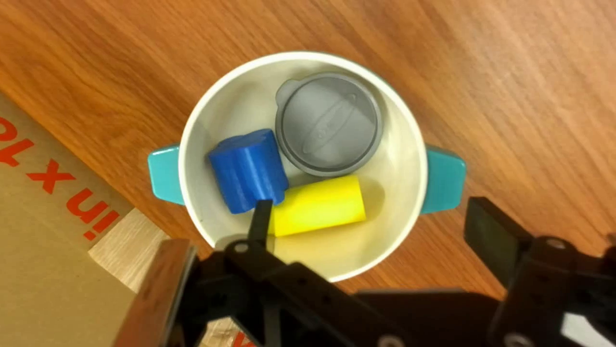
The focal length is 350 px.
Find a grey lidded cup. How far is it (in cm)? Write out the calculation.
Position in the image: (329, 126)
Edge pixels: (276, 136), (381, 113)
Apparent span = √((381 − 276)² + (136 − 113)²) = 107 px
Real span ≈ 6.6 cm
Depth = focal length × real span / apparent span = 350 × 6.6 / 107 = 21.6 cm
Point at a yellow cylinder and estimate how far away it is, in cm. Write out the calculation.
Position in the image: (320, 205)
Edge pixels: (309, 184), (318, 229)
Apparent span = √((318 − 309)² + (229 − 184)²) = 46 px
Real span ≈ 2.8 cm
Depth = focal length × real span / apparent span = 350 × 2.8 / 46 = 21.3 cm
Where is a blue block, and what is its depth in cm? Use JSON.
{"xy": [248, 169], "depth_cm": 20.0}
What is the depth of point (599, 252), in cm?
24.7
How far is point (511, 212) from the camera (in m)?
0.241
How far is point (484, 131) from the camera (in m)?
0.222
